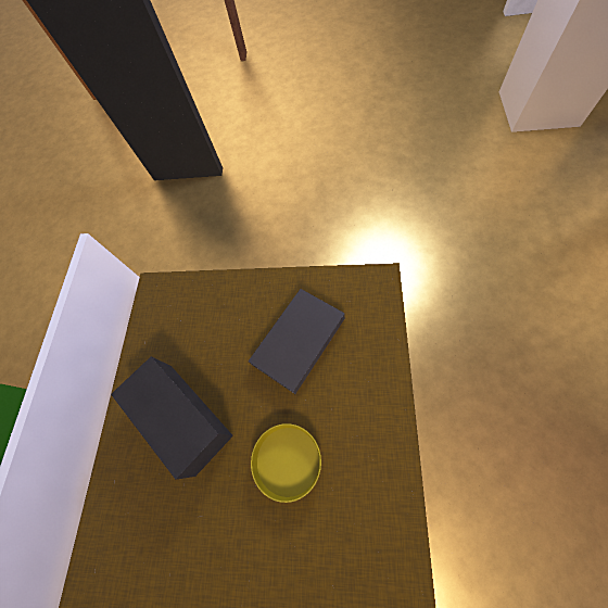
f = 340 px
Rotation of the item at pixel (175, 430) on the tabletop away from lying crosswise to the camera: 43°
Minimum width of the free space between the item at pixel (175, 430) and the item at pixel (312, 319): 14.3 cm
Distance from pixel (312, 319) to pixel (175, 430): 38.8 cm
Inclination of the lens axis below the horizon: 65°
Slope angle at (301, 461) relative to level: 0°
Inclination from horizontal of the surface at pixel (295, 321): 0°
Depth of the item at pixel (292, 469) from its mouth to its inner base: 3.0 cm
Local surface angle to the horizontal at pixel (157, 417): 0°
